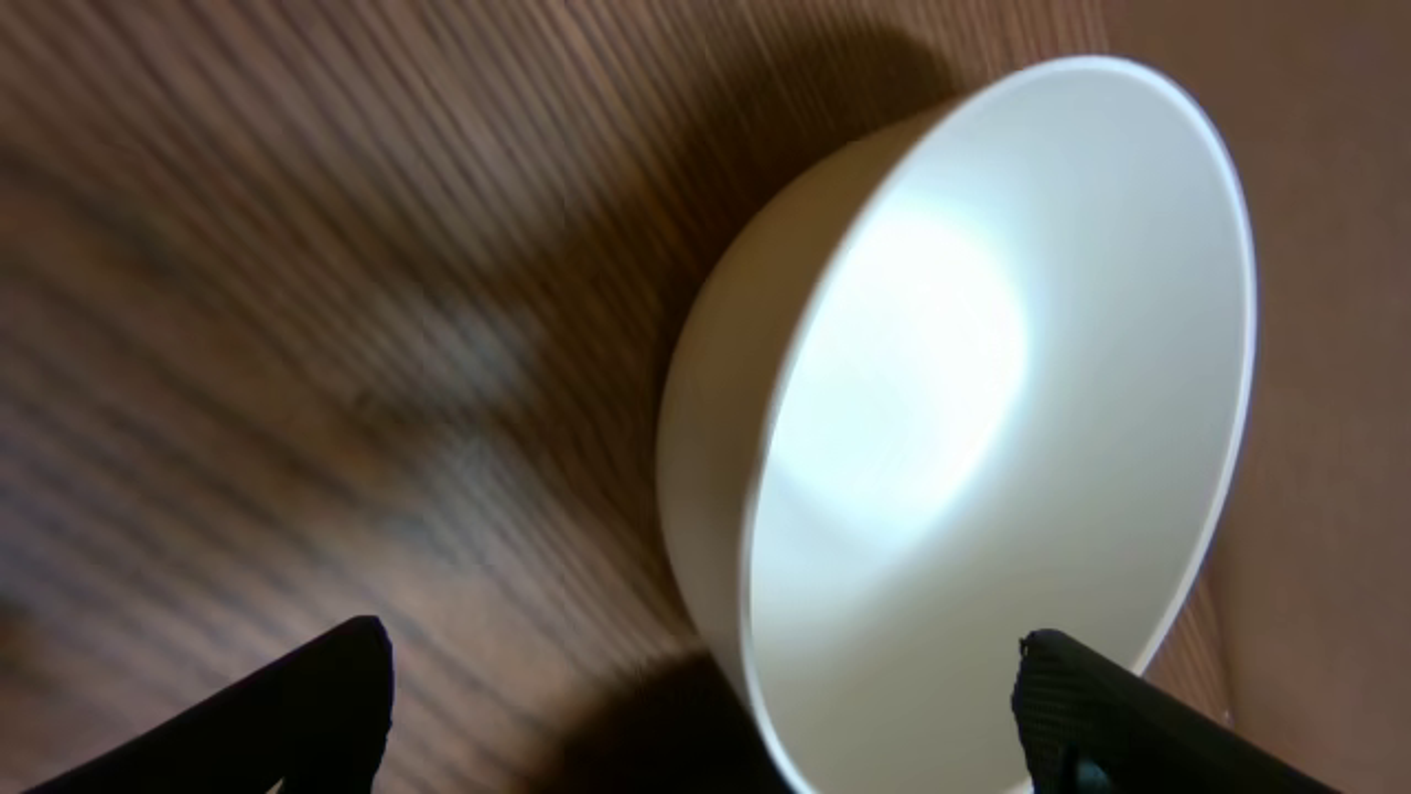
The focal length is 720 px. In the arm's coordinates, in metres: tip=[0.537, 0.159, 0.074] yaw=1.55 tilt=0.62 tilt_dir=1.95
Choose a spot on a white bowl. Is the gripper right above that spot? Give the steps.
White bowl: at (957, 384)
Where the gripper would land: (512, 482)
Error right in the image ≈ 0.143 m
Error up in the image ≈ 0.007 m
Image right, in the arm's axes = (cos(yaw), sin(yaw)) = (cos(1.55), sin(1.55)) = (0.021, 1.000)
Image up, in the arm's axes = (-sin(yaw), cos(yaw)) = (-1.000, 0.021)
Move = error right · image right + error up · image up = 0.143 · (0.021, 1.000) + 0.007 · (-1.000, 0.021) = (-0.004, 0.143) m
Target = tip + move = (0.537, 0.159) + (-0.004, 0.143) = (0.533, 0.302) m
Distance to move = √((-0.004)² + 0.143²) = 0.143 m
Lined up (within 0.02 m)? 0.143 ≥ 0.02, so no
